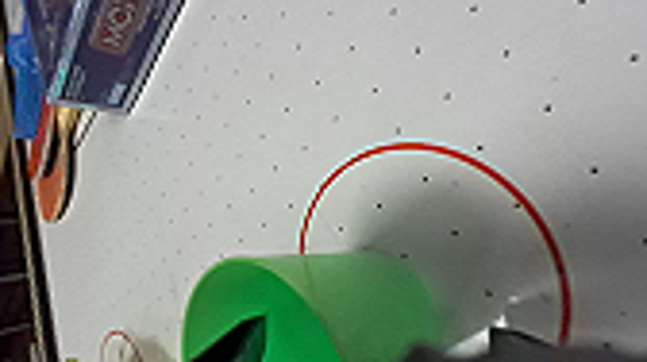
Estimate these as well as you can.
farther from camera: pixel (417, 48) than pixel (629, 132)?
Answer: Yes
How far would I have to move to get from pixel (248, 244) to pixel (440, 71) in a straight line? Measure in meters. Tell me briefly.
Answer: Pixel (248, 244) and pixel (440, 71) are 0.154 m apart.
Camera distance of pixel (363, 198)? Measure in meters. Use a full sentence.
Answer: Seen from the camera, pixel (363, 198) lies at a depth of 0.171 m.
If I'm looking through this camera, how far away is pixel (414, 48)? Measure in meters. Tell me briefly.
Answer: The picture puts pixel (414, 48) at a depth of 0.155 m.
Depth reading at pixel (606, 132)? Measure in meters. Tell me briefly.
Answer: Pixel (606, 132) lies at roughly 0.113 m from the camera.
